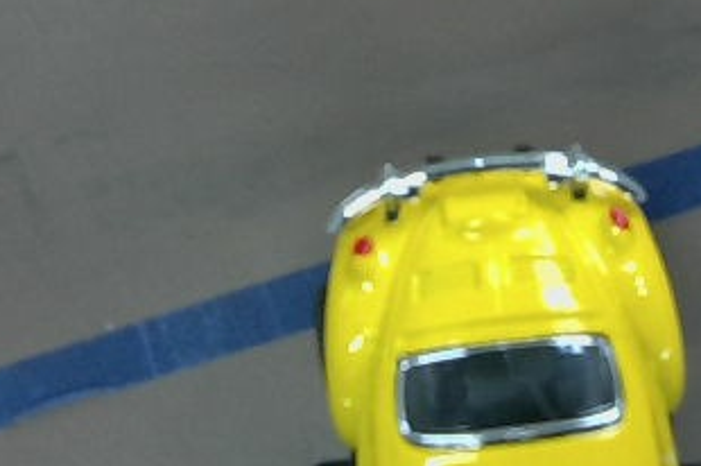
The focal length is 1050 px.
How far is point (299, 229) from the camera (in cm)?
16.6
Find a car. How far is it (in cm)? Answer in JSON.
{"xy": [503, 338], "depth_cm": 12.3}
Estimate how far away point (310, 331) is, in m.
0.170
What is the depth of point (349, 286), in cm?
13.1
